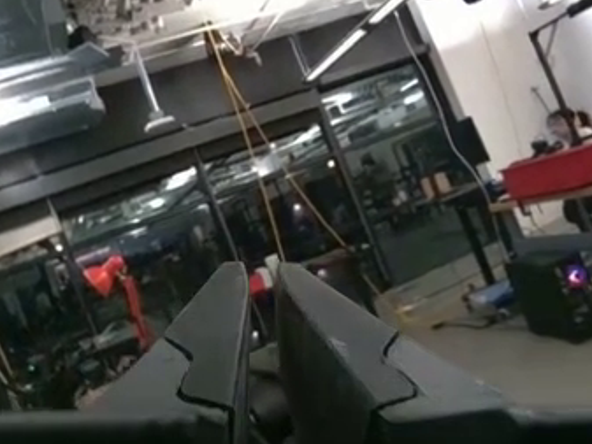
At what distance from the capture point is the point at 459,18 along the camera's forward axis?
535.1cm

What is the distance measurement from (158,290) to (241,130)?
1.56 meters

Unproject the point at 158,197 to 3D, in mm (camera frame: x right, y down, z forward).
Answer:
(-1165, -209, 4765)

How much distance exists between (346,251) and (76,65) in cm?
270.8

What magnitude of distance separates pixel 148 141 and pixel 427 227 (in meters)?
2.57

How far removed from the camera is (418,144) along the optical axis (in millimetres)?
5379

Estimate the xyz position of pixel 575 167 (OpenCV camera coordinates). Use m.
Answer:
(1.466, -0.296, 3.245)

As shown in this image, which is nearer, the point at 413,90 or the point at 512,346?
the point at 512,346

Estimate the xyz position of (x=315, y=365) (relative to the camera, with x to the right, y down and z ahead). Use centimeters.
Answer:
(0.2, 2.0, 8.1)

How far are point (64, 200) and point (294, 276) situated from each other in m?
4.87

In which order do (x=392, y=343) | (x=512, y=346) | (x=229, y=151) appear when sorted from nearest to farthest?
(x=392, y=343)
(x=512, y=346)
(x=229, y=151)

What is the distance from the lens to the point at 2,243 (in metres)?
4.42

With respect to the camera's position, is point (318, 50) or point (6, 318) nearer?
point (6, 318)

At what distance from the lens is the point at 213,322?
0.08 m

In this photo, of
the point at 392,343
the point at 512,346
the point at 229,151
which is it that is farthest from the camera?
the point at 229,151

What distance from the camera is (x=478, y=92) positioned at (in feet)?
17.31

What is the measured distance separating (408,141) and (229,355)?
5438 millimetres

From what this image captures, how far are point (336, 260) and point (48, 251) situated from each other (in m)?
2.40

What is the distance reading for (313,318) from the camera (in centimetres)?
8.2

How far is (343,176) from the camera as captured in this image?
517.3 cm

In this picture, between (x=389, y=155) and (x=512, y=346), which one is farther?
(x=389, y=155)

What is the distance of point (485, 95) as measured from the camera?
5.28 meters

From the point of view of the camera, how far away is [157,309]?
459.7 cm
